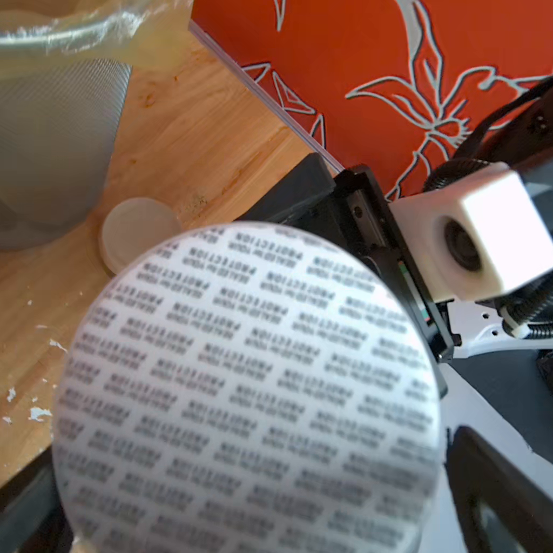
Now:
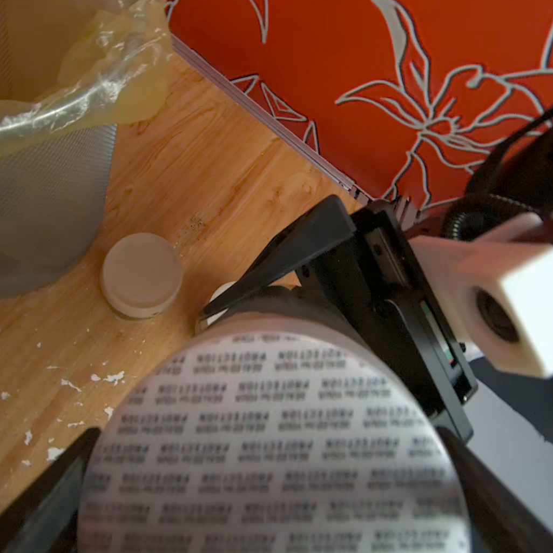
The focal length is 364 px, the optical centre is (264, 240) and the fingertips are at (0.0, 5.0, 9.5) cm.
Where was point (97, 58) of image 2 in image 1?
out of view
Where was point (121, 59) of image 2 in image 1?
out of view
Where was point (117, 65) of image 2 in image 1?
out of view
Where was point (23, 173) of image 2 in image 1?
[29, 112]
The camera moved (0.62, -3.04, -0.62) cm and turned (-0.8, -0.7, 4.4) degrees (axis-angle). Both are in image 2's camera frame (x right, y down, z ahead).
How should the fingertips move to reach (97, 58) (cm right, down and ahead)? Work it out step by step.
In image 1: out of view, so can't triangulate
Depth ≈ 22.6 cm
Right of the camera ≈ -10.4 cm
Down from the camera ≈ -10.6 cm
Offset = (right, down, depth) − fingertips = (-10.4, -10.6, 22.6) − (0.0, 5.0, 9.5) = (-10.4, -15.6, 13.1) cm
If I closed now, would that point be between the fingertips? no
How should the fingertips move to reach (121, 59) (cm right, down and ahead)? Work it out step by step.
In image 1: out of view, so can't triangulate
Depth ≈ 22.0 cm
Right of the camera ≈ -8.7 cm
Down from the camera ≈ -10.3 cm
Offset = (right, down, depth) − fingertips = (-8.7, -10.3, 22.0) − (0.0, 5.0, 9.5) = (-8.7, -15.3, 12.5) cm
If I closed now, would that point be between the fingertips? no
